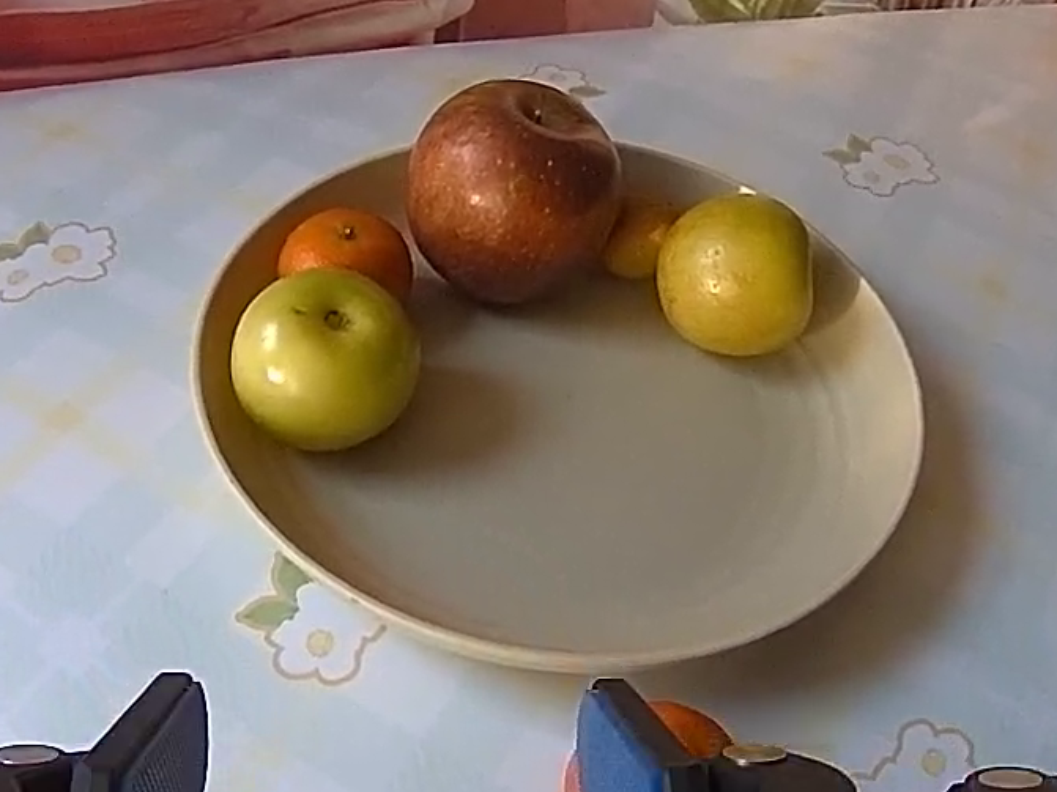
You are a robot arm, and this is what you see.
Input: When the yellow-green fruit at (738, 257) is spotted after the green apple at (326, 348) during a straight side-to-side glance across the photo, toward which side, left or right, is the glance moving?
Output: Right.
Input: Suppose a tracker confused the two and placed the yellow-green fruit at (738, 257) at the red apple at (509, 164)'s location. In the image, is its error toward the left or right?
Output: Left.
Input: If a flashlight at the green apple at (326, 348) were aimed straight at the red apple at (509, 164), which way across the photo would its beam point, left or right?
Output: Right.
